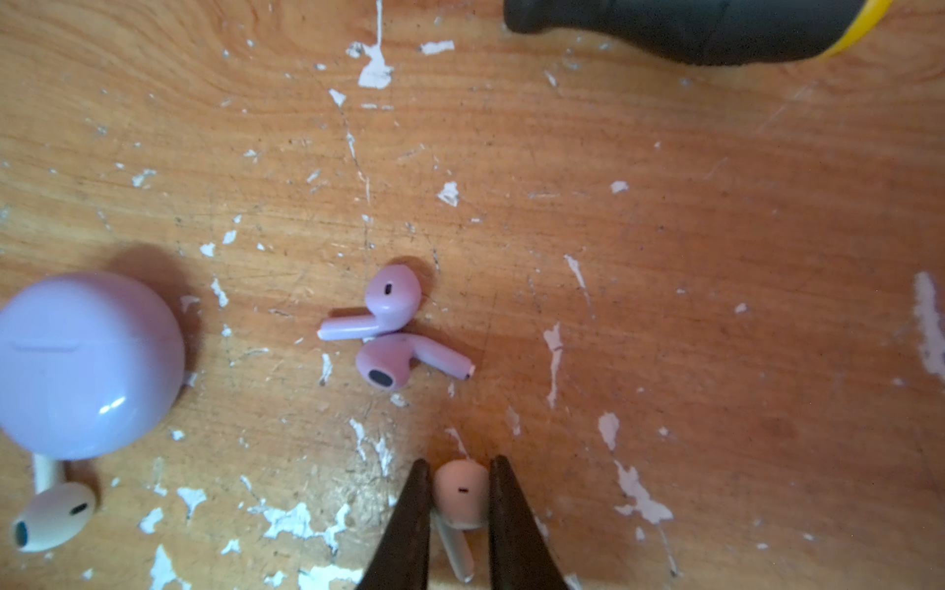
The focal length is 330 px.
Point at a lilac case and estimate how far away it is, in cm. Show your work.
Position in the image: (87, 363)
Endpoints: (92, 272), (92, 457)
Apparent size = 457 − 272 = 185 px
Actual size ≈ 4.8 cm
Depth = focal length × actual size ÷ apparent size = 330 × 4.8 ÷ 185 = 8.6 cm
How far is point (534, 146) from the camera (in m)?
0.10
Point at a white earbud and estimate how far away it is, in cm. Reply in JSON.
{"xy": [460, 492], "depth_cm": 9.2}
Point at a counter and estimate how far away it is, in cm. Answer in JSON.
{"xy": [690, 229], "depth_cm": 9.6}
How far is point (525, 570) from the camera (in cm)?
5.8
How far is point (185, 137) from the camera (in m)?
0.11
